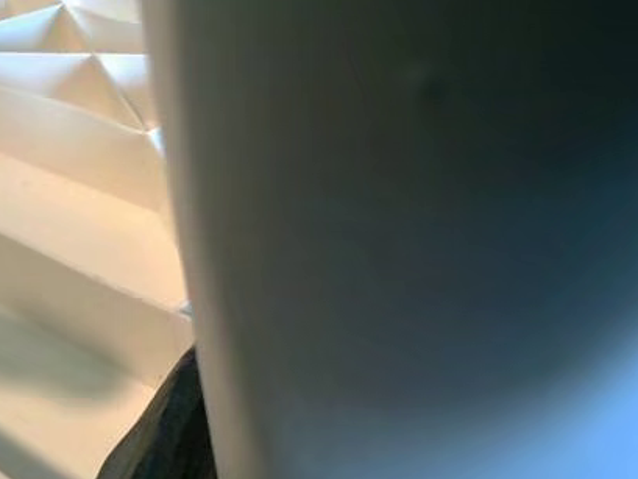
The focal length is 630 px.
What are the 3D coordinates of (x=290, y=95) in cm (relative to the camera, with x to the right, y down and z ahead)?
(-0.2, -1.1, 4.9)

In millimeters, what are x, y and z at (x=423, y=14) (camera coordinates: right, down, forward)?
(7, -15, 43)

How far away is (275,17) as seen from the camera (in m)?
0.048

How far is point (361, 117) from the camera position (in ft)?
0.154

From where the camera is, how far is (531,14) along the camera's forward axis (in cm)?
4.1

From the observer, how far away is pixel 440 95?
0.045 m

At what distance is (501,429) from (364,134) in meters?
0.028

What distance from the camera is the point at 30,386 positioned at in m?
0.171

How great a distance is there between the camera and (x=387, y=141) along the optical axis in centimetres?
4.7

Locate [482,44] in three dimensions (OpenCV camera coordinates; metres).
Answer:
(0.011, -0.013, 0.043)

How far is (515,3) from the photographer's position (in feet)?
0.135

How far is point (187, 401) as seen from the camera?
0.067 m

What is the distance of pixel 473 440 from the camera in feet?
0.180
